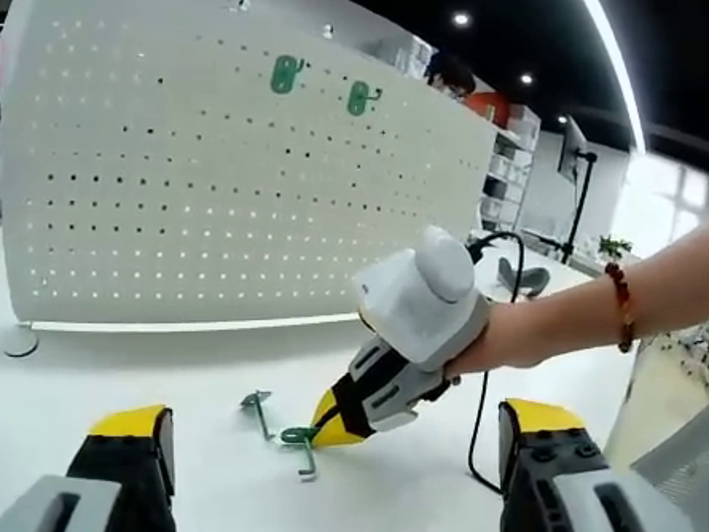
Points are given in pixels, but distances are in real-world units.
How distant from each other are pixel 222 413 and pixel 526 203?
5680mm

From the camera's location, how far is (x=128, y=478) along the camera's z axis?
55mm

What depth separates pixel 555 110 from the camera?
414.7 centimetres

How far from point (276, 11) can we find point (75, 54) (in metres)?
2.864

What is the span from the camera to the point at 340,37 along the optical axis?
2.658m

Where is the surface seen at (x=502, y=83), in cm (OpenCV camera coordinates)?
(216.7, -255.4, 396.5)

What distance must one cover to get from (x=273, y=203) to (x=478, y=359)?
0.913ft

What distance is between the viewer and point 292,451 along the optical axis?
257 millimetres

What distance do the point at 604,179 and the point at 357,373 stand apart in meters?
6.022

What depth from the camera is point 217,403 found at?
28.3cm

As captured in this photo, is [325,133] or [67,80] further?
[325,133]

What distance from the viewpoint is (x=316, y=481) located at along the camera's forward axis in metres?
0.233

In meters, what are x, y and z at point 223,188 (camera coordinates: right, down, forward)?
(-0.140, -0.083, 0.337)

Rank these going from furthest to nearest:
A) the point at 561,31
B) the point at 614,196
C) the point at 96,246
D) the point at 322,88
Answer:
the point at 614,196 > the point at 561,31 > the point at 322,88 > the point at 96,246

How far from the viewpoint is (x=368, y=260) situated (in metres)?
0.500

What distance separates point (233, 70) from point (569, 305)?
1.192 ft

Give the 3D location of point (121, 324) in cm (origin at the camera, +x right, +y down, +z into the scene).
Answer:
(-27.0, 7.2, 32.2)

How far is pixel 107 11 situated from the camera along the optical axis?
7.18 inches

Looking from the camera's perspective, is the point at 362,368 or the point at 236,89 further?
the point at 236,89

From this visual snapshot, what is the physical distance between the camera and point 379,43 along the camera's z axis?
9.104 ft

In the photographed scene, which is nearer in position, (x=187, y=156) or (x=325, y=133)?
(x=187, y=156)

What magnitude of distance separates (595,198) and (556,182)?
2.501ft

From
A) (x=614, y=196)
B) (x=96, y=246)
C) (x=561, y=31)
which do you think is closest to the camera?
(x=96, y=246)
